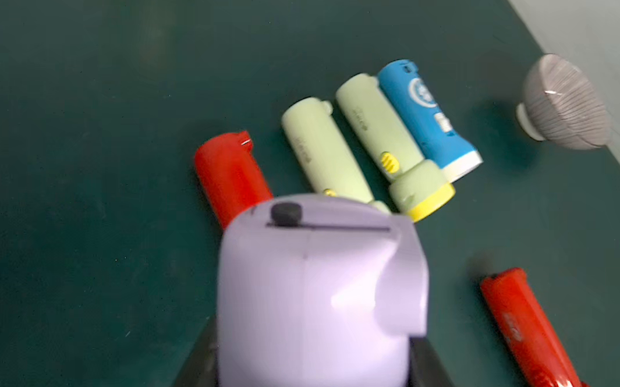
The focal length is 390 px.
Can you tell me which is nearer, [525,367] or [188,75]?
[188,75]

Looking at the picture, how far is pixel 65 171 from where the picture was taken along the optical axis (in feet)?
0.764

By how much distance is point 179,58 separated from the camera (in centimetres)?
28.6

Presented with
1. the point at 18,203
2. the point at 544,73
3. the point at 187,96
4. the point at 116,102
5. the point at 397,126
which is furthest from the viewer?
the point at 544,73

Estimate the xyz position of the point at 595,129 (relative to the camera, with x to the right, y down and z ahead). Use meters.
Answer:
(0.332, -0.071, 0.440)

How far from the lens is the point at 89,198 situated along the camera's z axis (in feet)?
0.771

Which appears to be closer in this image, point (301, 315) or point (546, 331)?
point (301, 315)

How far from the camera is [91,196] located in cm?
23.5

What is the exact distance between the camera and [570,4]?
55.0 centimetres

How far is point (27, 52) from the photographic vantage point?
24.0 cm

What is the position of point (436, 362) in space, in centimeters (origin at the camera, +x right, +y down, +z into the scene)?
(2.6, 3.1, 8.6)

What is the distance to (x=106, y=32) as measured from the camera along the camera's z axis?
26.6 centimetres

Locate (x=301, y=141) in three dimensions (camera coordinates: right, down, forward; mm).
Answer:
(-6, -37, 285)

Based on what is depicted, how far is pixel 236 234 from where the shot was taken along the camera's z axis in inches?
2.98

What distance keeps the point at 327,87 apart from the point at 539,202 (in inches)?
10.63

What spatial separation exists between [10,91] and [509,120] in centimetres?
47.6

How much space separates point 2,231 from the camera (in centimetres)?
21.2

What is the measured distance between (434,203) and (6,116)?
0.935ft

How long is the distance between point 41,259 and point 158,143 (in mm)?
87

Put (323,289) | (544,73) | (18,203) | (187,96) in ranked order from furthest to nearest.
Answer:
(544,73), (187,96), (18,203), (323,289)

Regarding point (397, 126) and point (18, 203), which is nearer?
point (18, 203)

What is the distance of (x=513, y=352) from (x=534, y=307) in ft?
0.148

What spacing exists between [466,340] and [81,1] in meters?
0.376
